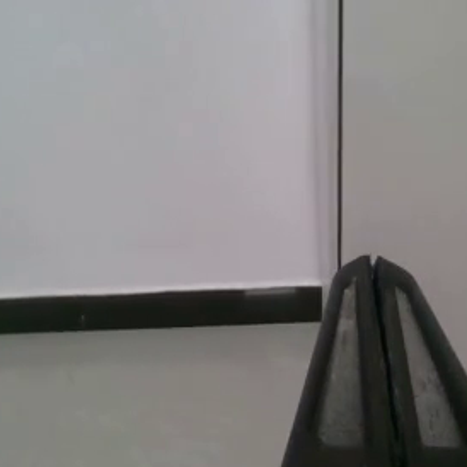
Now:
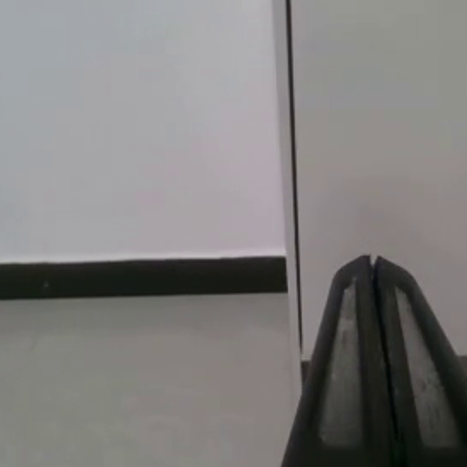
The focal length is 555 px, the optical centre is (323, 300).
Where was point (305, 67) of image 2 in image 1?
[354, 102]
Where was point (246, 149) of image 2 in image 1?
[280, 183]
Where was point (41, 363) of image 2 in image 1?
[82, 391]
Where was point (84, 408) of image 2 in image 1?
[124, 433]
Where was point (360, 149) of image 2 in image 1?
[401, 176]
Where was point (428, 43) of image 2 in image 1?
[465, 79]
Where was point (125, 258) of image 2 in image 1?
[162, 289]
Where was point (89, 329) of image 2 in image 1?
[127, 358]
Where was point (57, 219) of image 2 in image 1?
[99, 252]
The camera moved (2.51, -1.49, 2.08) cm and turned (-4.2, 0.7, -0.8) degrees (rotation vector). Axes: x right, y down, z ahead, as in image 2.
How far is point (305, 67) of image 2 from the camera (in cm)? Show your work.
In image 1: (354, 102)
Lens distortion: small
With the camera's turn undone = (354, 102) rotated by (4.2, -0.7, 0.8) degrees = (351, 55)
Disparity in x = 351 - 305 = 46 px
Pixels from centre = 351 - 323 = 28 px
Depth = (focal length × move right - pixels from centre × move ahead) / disparity = (555 × 2.51 - 28 × 2.08) / 46 = (1393.05 - 58.24) / 46 = 1334.81 / 46 = 29.0 cm
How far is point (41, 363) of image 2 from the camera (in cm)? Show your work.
In image 1: (82, 391)
Lens distortion: small
With the camera's turn undone = (82, 391) rotated by (4.2, -0.7, 0.8) degrees = (75, 347)
Disparity in x = 75 - 41 = 34 px
Pixels from centre = 75 - 323 = -248 px
Depth = (focal length × move right - pixels from centre × move ahead) / disparity = (555 × 2.51 - (-248) × 2.08) / 34 = (1393.05 - (-515.84)) / 34 = 1908.89 / 34 = 56.1 cm
